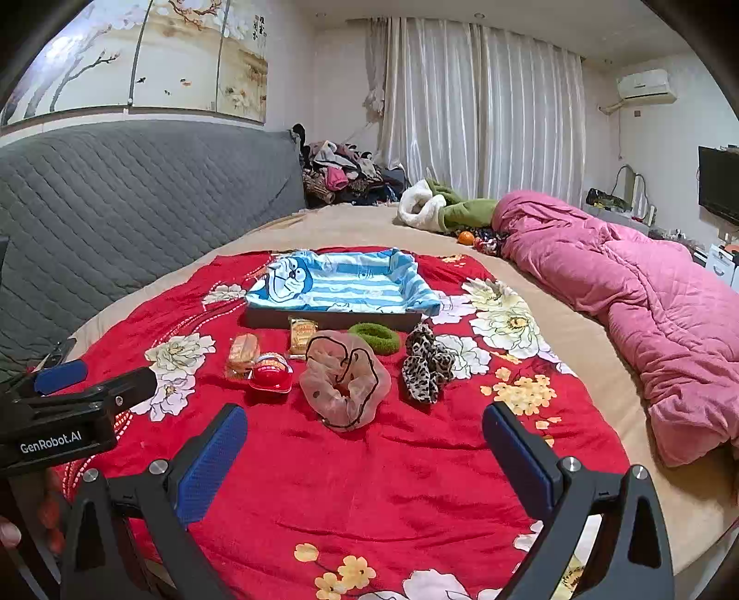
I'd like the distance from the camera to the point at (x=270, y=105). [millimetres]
1556 millimetres.
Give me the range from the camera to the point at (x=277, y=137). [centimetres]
150.8 centimetres.
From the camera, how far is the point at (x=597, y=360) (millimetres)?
385 millimetres.
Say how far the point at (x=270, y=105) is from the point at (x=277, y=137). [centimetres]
41.3 centimetres.
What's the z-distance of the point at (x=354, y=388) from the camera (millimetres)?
282 millimetres.
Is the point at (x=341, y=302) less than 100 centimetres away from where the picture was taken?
Yes.
